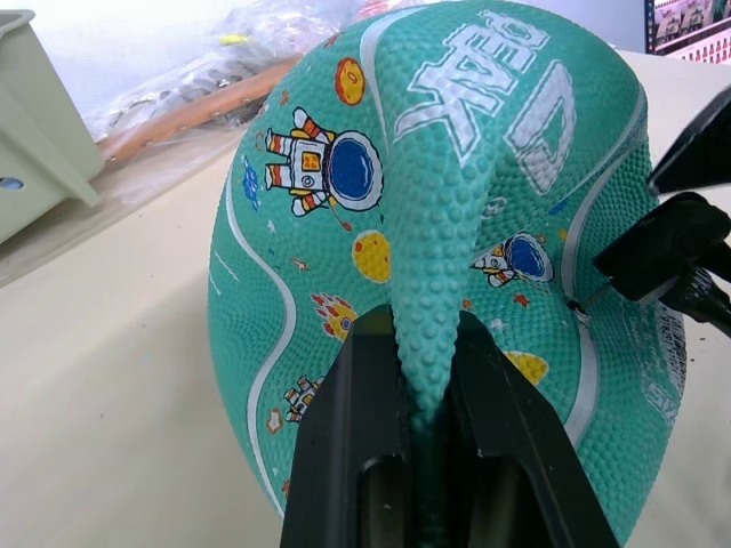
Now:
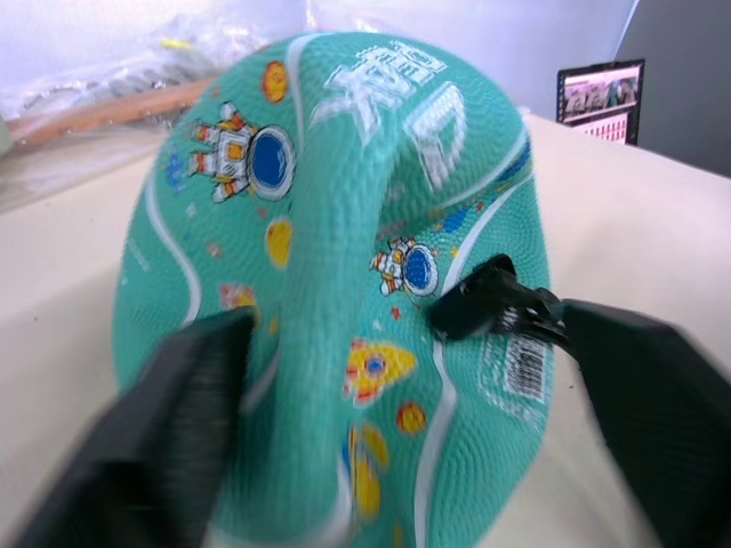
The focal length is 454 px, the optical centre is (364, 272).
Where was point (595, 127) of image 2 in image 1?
[695, 50]
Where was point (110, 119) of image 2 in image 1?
[184, 125]
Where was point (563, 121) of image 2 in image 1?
[654, 50]
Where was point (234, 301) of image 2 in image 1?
[332, 311]
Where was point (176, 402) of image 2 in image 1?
on the gripper
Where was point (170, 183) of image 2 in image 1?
[248, 197]
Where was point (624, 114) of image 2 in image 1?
[729, 29]
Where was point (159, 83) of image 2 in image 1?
[223, 82]
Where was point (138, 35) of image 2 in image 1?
[199, 37]
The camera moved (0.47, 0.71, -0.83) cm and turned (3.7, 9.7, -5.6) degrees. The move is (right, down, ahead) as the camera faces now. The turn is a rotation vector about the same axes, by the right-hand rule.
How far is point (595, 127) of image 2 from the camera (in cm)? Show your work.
Match in image 1: (695, 50)
Lens distortion: small
Without the rotation = (695, 50) rotated by (-3.7, -9.7, 5.6) degrees = (599, 131)
Disparity in x = 599 - 595 = 4 px, too small to triangulate
Depth ~ 87.0 cm
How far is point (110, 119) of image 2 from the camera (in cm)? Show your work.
Match in image 1: (184, 125)
Lens distortion: small
Without the rotation = (184, 125) rotated by (-3.7, -9.7, 5.6) degrees = (108, 124)
Disparity in y = 124 - 119 = 5 px, too small to triangulate
Depth ~ 38.2 cm
